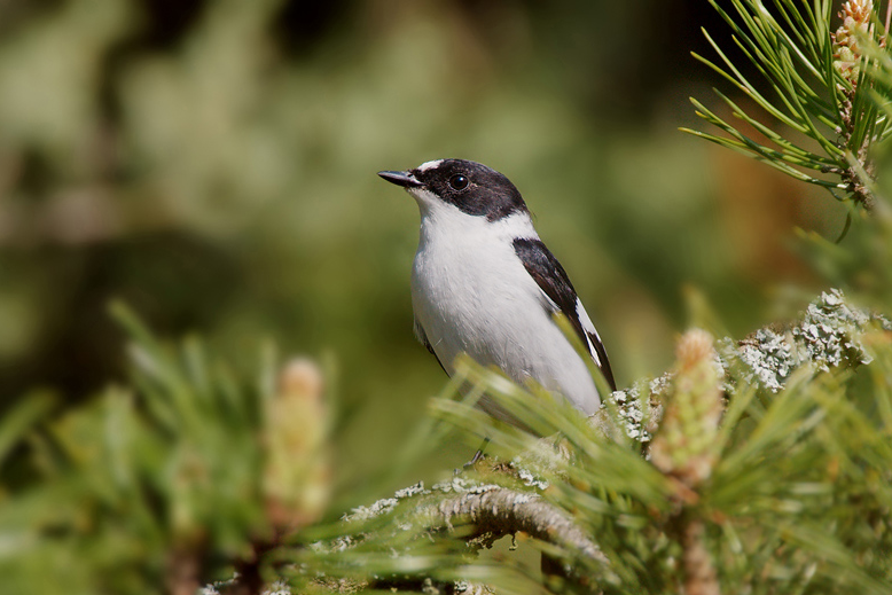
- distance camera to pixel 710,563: 31.4 centimeters
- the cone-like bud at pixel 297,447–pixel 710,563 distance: 8.7 centimeters
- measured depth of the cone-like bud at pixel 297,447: 29.6 centimeters
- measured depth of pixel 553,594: 32.4 centimeters
